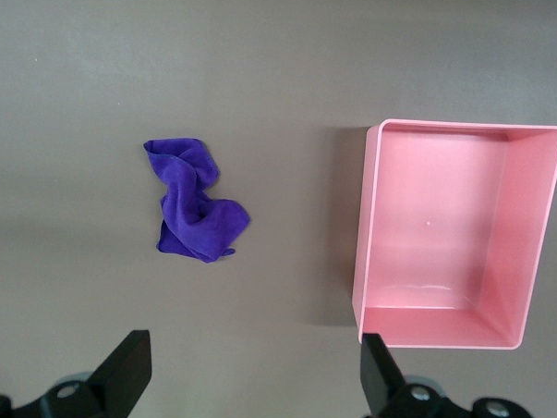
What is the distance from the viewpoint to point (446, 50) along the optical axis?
0.515m

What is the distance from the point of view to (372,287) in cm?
59.5

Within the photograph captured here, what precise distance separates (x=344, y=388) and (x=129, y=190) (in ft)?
1.666

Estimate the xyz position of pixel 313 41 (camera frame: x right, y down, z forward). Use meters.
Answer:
(0.051, -0.242, 0.512)

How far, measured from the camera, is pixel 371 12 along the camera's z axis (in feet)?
1.652

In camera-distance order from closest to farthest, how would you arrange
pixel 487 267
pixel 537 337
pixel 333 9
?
pixel 333 9 < pixel 487 267 < pixel 537 337

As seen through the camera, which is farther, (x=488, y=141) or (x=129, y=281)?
(x=129, y=281)

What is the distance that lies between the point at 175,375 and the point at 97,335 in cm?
15.5

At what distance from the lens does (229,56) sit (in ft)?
1.698

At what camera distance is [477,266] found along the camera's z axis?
0.586 metres

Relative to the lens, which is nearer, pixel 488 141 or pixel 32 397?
pixel 488 141

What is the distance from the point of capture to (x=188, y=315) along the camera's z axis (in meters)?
0.612

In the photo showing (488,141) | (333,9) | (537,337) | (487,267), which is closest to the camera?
(333,9)

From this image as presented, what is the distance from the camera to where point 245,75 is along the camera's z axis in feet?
1.717

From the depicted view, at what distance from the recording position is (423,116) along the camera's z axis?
0.536 metres

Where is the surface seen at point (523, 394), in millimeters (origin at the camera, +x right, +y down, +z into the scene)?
(452, 343, 648)

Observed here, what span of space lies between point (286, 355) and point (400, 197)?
33.6 cm

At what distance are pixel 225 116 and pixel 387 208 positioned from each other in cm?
28.8

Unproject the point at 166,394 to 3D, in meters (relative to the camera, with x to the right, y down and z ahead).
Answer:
(-0.204, 0.337, 0.648)

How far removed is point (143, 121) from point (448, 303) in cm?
57.6

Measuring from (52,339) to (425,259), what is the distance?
654 mm

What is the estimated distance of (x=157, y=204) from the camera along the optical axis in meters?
0.569

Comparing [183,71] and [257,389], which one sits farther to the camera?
[257,389]
